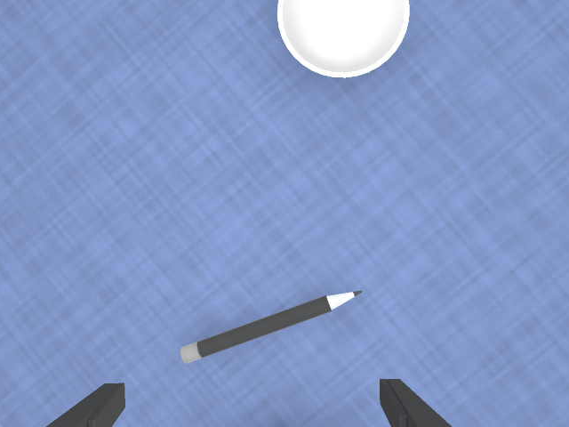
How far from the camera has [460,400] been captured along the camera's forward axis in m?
0.286

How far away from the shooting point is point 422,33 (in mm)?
286

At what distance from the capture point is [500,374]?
28.5cm

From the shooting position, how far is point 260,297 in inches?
11.39

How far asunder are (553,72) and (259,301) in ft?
0.788

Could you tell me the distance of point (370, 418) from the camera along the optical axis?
28.7 cm

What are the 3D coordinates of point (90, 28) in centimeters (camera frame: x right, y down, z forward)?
(-13.2, -12.5, 29.2)

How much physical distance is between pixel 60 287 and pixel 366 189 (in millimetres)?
216

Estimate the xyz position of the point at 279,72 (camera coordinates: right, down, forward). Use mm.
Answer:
(-3, -93, 289)

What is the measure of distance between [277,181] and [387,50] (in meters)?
0.105

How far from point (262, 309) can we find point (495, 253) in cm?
15.5

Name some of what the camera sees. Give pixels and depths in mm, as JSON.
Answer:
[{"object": "bowl", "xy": [342, 33], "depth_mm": 283}, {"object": "pen", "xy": [263, 326], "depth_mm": 278}]

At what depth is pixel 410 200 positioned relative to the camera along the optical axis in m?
0.286

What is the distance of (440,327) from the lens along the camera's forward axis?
0.938ft

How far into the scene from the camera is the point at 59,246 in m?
0.293
